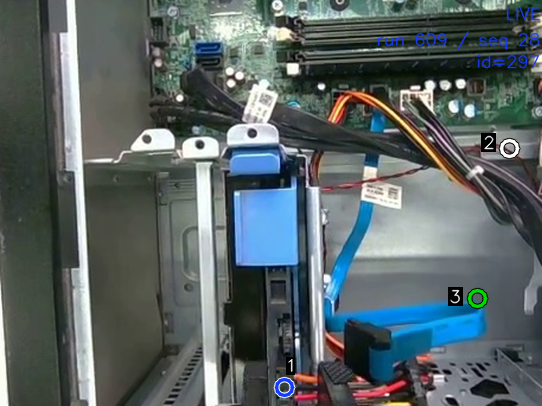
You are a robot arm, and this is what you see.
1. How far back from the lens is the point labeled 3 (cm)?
31.3 centimeters
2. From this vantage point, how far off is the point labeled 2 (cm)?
29.6 centimeters
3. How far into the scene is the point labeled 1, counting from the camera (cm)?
15.8 centimeters
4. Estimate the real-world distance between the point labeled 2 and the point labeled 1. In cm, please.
22.3 centimeters
